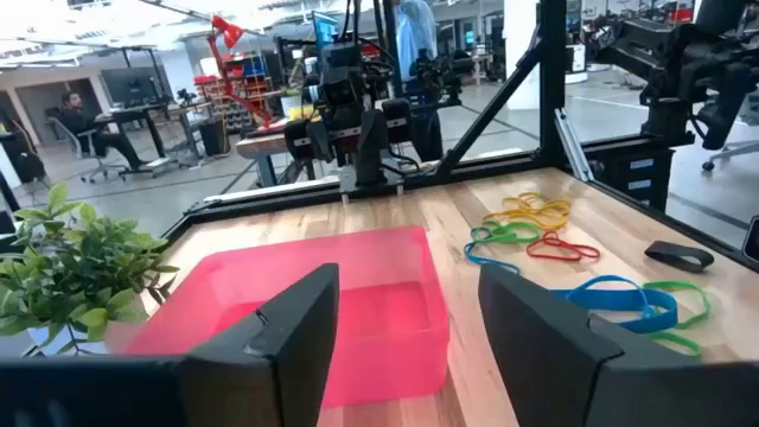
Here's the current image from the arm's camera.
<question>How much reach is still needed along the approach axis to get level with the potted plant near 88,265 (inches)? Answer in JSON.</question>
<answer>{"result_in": 8.2}</answer>
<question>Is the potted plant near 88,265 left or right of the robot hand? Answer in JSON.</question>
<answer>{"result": "left"}</answer>
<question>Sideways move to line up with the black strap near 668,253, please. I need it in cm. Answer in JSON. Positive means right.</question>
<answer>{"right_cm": 29.3}</answer>
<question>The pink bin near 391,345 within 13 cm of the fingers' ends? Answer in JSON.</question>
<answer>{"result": false}</answer>
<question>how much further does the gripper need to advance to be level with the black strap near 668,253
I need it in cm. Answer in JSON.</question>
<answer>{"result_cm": 27.1}</answer>
